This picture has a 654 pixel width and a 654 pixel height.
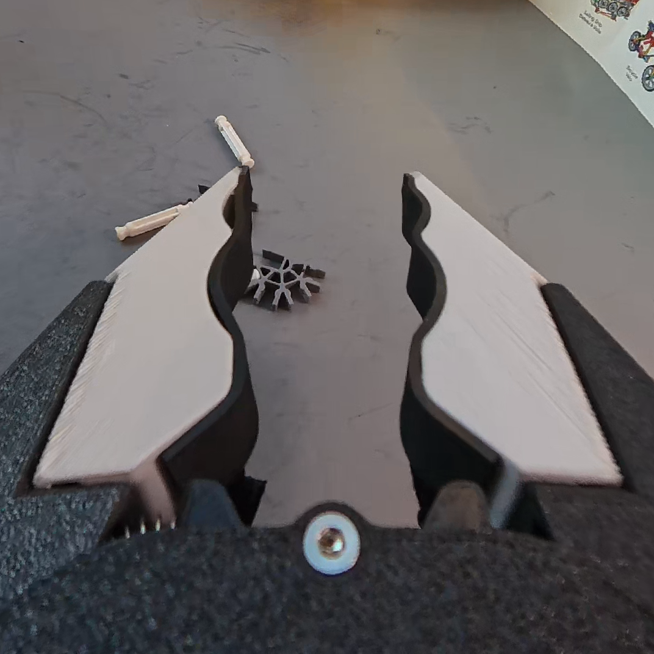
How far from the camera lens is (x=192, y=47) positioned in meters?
0.252

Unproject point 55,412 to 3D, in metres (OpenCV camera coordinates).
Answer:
(-0.039, 0.011, 0.074)

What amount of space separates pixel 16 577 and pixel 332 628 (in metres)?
0.034

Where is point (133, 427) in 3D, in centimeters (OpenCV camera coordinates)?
(-2.7, 1.2, 7.2)

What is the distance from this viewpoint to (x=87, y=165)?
0.215 metres

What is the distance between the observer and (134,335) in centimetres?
8.4

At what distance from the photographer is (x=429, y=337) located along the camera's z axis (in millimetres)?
84

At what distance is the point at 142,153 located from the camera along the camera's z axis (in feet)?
0.726

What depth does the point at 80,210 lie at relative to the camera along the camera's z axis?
20.6 cm

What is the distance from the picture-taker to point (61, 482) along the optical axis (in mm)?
67

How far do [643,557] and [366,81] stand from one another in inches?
10.21

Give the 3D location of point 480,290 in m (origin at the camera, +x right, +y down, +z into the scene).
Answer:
(0.029, -0.008, 0.092)

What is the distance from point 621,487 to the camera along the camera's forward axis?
0.218 ft

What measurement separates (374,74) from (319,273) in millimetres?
139

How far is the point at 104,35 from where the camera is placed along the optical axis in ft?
0.813
